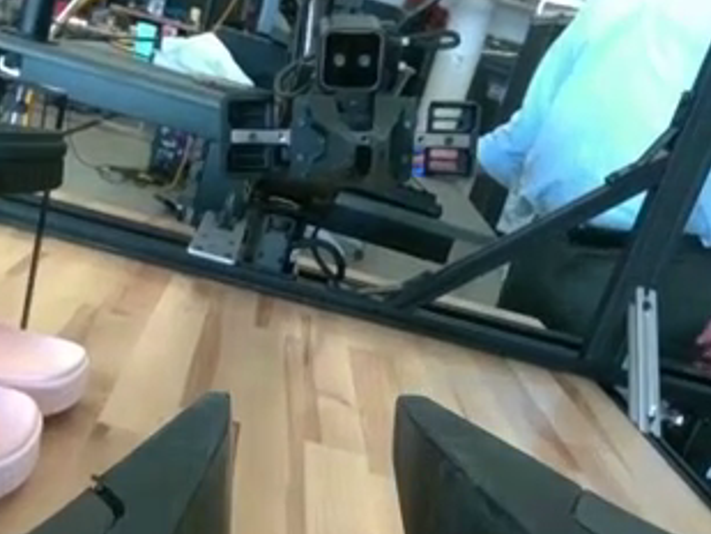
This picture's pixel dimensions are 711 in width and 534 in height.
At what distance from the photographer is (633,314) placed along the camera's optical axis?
0.770m

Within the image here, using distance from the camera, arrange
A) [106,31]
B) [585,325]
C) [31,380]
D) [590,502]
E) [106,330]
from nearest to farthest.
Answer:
[590,502], [31,380], [106,330], [585,325], [106,31]

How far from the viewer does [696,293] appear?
85.0 centimetres

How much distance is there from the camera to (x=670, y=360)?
839 mm

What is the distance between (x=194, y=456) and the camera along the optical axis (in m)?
0.080

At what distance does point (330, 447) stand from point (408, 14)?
308mm

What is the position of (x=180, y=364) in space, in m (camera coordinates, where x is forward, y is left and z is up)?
(0.544, 0.131, -0.073)

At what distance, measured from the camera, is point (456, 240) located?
1043mm

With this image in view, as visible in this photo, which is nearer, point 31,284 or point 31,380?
point 31,380

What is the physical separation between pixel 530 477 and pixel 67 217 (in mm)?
726

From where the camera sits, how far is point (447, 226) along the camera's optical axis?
105.2cm

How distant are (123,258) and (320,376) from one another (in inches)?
9.95

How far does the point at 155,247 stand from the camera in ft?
2.411

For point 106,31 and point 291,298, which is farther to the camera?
point 106,31

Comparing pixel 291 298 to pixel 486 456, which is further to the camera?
pixel 291 298

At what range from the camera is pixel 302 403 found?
545 millimetres

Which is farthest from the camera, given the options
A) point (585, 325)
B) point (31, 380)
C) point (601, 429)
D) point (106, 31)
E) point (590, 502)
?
point (106, 31)

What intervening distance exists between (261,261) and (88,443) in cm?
37.3

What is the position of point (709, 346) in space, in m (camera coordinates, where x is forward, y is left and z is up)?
(0.859, -0.376, -0.087)

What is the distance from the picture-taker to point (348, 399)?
0.578 metres

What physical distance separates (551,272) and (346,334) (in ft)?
0.909

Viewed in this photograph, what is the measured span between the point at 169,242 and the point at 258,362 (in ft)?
0.754

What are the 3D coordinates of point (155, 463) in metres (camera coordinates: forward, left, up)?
(0.078, 0.022, -0.021)
